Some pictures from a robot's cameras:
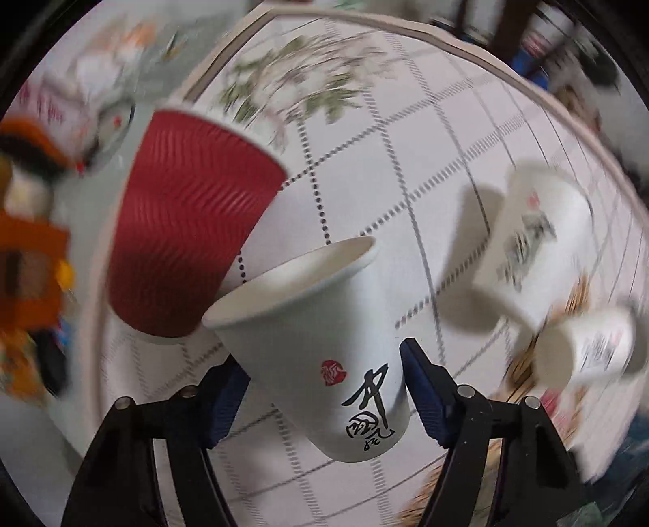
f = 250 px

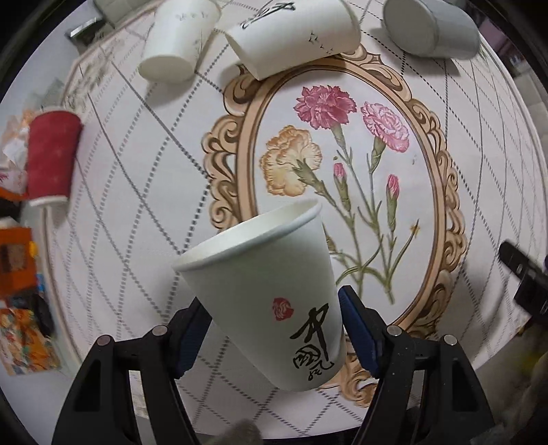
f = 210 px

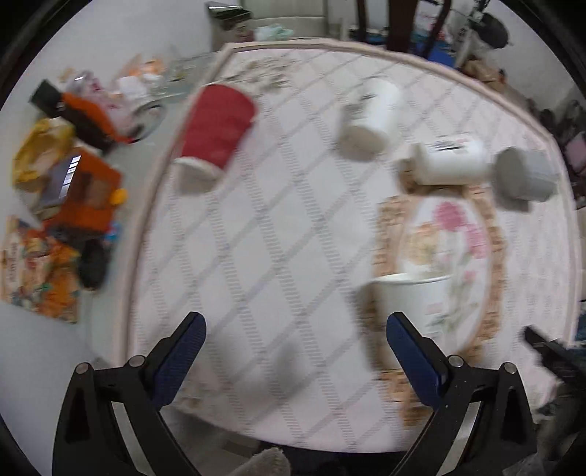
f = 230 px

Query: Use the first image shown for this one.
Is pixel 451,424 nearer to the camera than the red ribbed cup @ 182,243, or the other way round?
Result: Pretty sure it's pixel 451,424.
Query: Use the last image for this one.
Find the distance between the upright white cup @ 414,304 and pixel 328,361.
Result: Approximately 11.7 centimetres.
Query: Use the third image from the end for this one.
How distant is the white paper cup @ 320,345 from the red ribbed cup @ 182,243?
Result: The distance is about 10.9 centimetres.
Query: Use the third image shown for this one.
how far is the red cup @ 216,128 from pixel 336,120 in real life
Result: Roughly 17.1 centimetres.
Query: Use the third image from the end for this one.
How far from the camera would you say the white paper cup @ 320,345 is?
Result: Roughly 7.0 centimetres.
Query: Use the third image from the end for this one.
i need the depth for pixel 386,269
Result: Pixel 386,269 sits about 17.2 centimetres away.
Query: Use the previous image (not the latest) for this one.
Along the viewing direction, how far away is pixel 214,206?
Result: Pixel 214,206 sits about 16.1 centimetres away.
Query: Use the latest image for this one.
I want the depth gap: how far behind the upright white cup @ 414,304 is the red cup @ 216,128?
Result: Roughly 4.9 centimetres.
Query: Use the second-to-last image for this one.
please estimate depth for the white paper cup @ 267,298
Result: It's about 7.1 centimetres away.
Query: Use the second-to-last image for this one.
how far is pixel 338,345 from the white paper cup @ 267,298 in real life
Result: My estimate is 5.3 centimetres.
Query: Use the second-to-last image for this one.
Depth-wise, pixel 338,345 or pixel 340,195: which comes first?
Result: Pixel 338,345, by the look of it.
